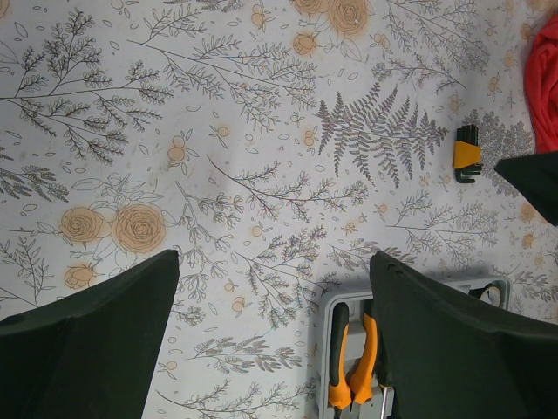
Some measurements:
[request] Would the gripper fingertips be able to reach the pliers at pixel (345, 397) by moving at most 20 in in a straight line?
[reply] yes
[request] If the robot picked up the floral cloth at pixel (266, 139) and carried it over to the pliers at pixel (345, 397), would it move up or down in the image?
[reply] down
